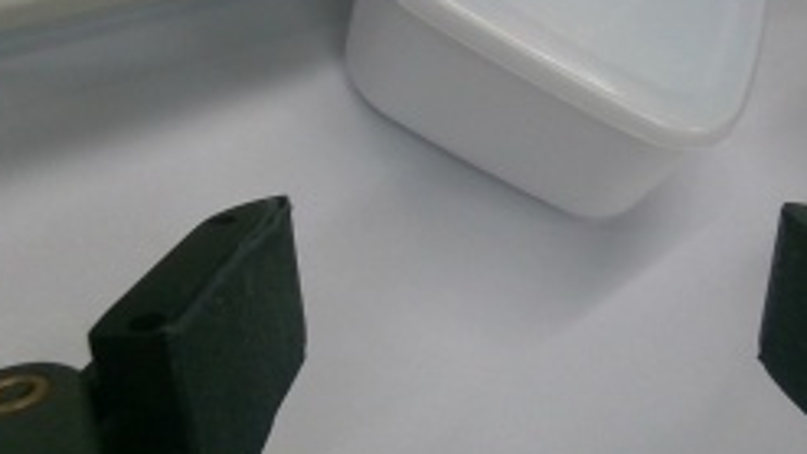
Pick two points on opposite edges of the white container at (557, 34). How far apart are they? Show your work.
Physical size ≈ 13.0 cm
Edges: (347, 44), (756, 44)
Apparent size = 756 - 347 = 409 px
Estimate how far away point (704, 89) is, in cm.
20.8
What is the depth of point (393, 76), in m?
0.221
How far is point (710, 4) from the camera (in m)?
0.228
